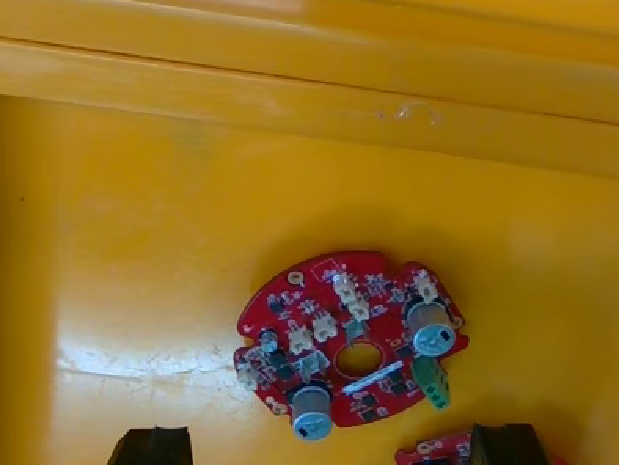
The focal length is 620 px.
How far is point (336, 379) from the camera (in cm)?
26.0
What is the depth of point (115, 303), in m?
0.257
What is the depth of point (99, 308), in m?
0.258
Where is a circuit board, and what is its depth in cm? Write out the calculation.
Position in the image: (302, 324)
Endpoints: (237, 375), (453, 303)
Size in the image = sqrt((453 - 237)^2 + (375 - 303)^2) = 228 px
Actual size ≈ 9.4 cm
Depth = focal length * actual size / size in the image = 620 * 9.4 / 228 = 25.6 cm
